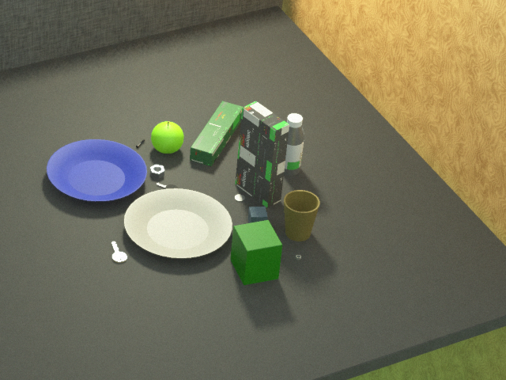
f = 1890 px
Can you measure the bottle at x=294, y=145 to the block at x=257, y=214? Roughly is fine. Reply in plain English.
Measured point to point, the bottle at x=294, y=145 and the block at x=257, y=214 are 0.2 meters apart.

Estimate the true distance between the plate at x=178, y=223 and the spot at pixel x=81, y=271. Roughly is fine. Reply in plain English.
The 3D distance between the plate at x=178, y=223 and the spot at pixel x=81, y=271 comes to 0.2 meters.

Could you estimate how far the bottle at x=294, y=145 is from the camera? Roughly is fine. Reply in plain English.
The bottle at x=294, y=145 appears at a camera distance of 3.7 meters.

Give the 3D distance separating the spot at pixel x=239, y=156 and the nut at x=156, y=171. Roughly is fine. Reply in plain English.
The Euclidean distance from the spot at pixel x=239, y=156 to the nut at x=156, y=171 measures 0.2 meters.

